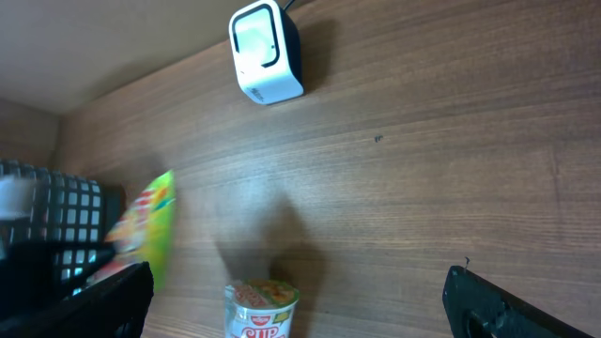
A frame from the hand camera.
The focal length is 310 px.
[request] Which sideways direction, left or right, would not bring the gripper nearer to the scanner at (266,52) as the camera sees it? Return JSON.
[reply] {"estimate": "right"}
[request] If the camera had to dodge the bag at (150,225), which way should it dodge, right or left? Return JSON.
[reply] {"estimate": "right"}
